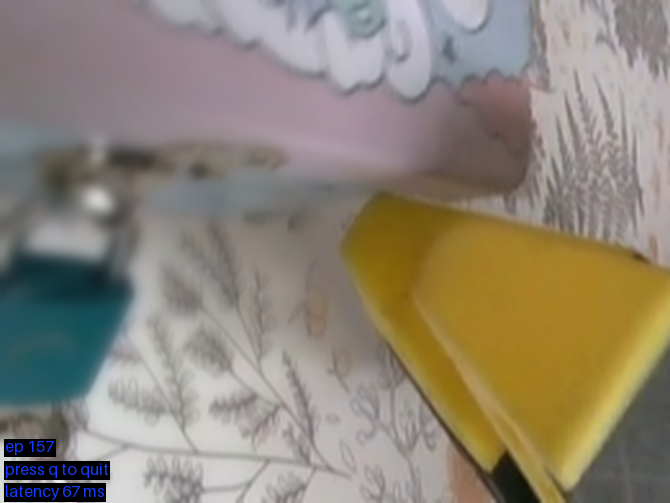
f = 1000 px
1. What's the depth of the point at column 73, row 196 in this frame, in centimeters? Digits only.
14.4
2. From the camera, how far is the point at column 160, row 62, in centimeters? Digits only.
11.1
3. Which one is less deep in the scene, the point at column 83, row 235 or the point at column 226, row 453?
point at column 83, row 235
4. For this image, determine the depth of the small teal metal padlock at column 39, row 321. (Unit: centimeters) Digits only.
15.2
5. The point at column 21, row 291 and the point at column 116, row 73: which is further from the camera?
point at column 21, row 291
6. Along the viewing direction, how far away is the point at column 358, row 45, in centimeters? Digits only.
14.7
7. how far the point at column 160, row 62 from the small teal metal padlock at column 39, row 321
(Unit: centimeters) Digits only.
5.7
